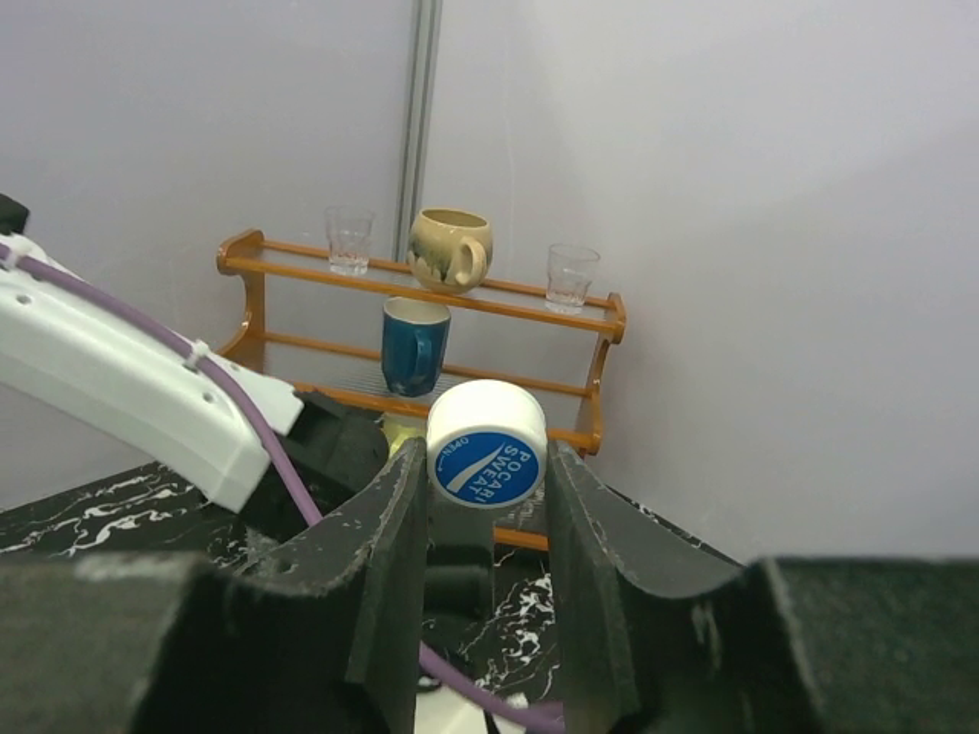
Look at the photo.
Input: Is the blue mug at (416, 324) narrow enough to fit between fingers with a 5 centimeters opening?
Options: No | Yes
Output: No
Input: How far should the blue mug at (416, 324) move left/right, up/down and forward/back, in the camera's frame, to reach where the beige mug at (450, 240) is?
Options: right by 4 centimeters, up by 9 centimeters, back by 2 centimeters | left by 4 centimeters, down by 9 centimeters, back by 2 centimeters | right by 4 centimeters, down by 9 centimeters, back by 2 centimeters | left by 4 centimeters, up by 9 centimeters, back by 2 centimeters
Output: right by 4 centimeters, up by 9 centimeters, back by 2 centimeters
